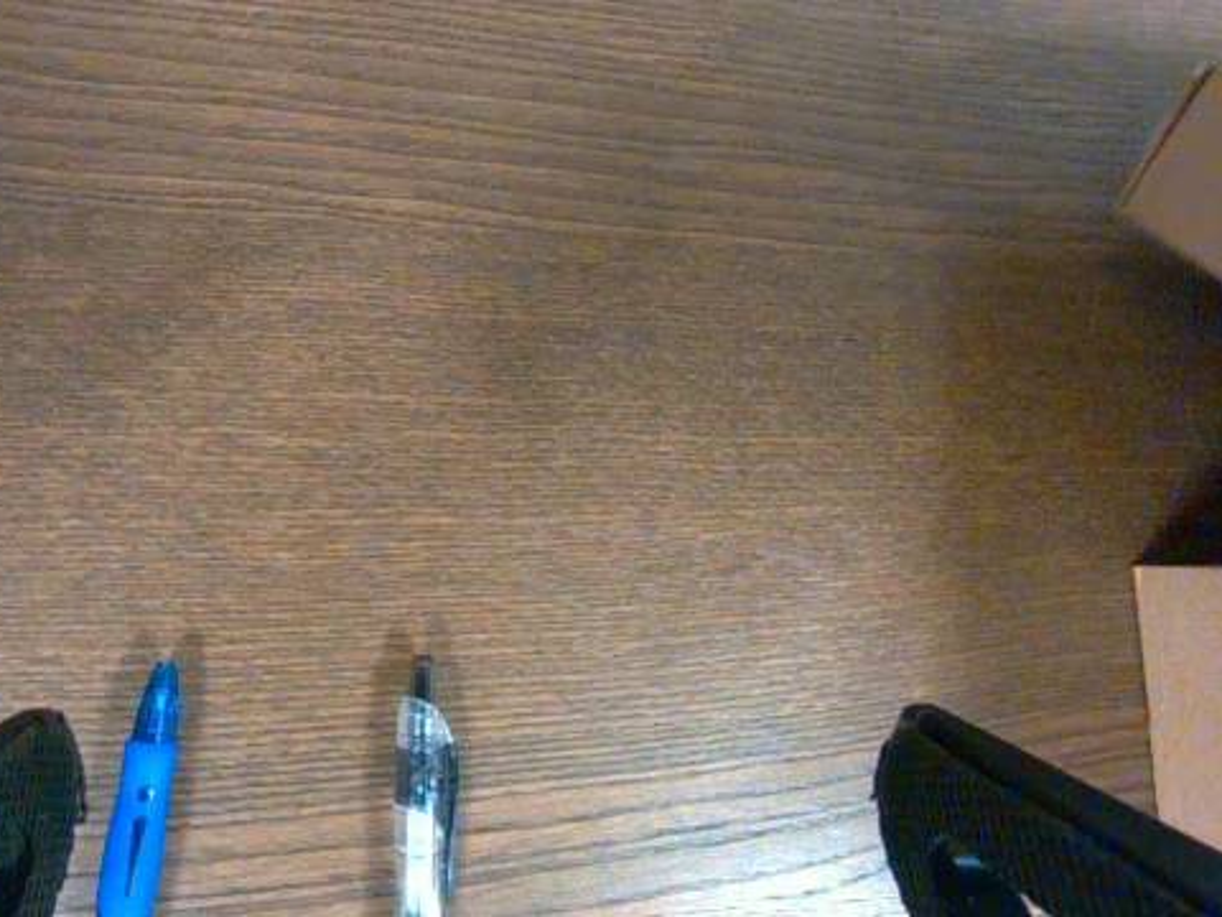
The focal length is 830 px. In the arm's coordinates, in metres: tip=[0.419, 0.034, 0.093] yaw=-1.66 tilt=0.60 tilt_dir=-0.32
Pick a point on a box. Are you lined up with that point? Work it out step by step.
Box: at (1213, 199)
Where the gripper would land if it went straight down: (422, 655)
Error right in the image ≈ 0.198 m
Error up in the image ≈ 0.115 m
Image right, in the arm's axes = (cos(yaw), sin(yaw)) = (cos(-1.66), sin(-1.66)) = (-0.089, -0.996)
Image up, in the arm's axes = (-sin(yaw), cos(yaw)) = (0.996, -0.089)
Move = error right × image right + error up × image up = 0.198 × (-0.089, -0.996) + 0.115 × (0.996, -0.089) = (0.097, -0.207) m
Goal = tip + move = (0.419, 0.034) + (0.097, -0.207) = (0.516, -0.173) m
Distance to move = √(0.097² + (-0.207)²) = 0.229 m
Lined up (within 0.02 m)? 0.229 ≥ 0.02, so no
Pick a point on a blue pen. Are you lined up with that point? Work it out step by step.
Blue pen: at (131, 862)
Where the gripper would land if it went straight down: (422, 655)
Error right in the image ≈ -0.061 m
Error up in the image ≈ -0.041 m
Image right, in the arm's axes = (cos(yaw), sin(yaw)) = (cos(-1.66), sin(-1.66)) = (-0.089, -0.996)
Image up, in the arm's axes = (-sin(yaw), cos(yaw)) = (0.996, -0.089)
Move = error right × image right + error up × image up = -0.061 × (-0.089, -0.996) + (-0.041) × (0.996, -0.089) = (-0.035, 0.064) m
Goal = tip + move = (0.419, 0.034) + (-0.035, 0.064) = (0.384, 0.098) m
Distance to move = √((-0.035)² + 0.064²) = 0.073 m
Lined up (within 0.02 m)? 0.073 ≥ 0.02, so no
